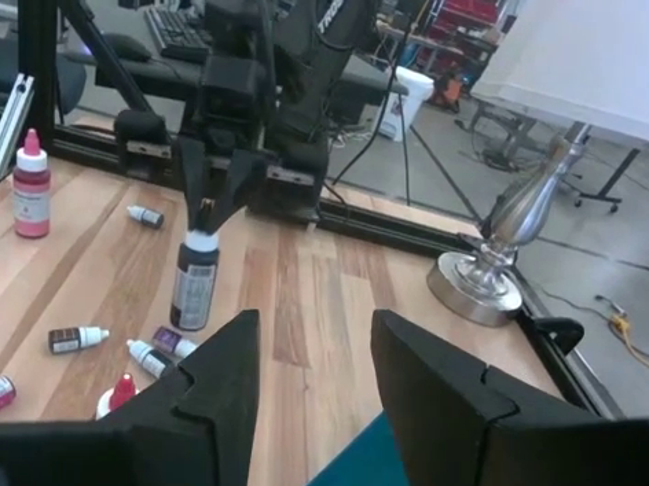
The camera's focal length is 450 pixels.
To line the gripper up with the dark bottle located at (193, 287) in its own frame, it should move 78 millimetres left and 107 millimetres down.
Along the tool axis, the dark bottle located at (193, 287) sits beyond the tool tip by 246 millimetres.
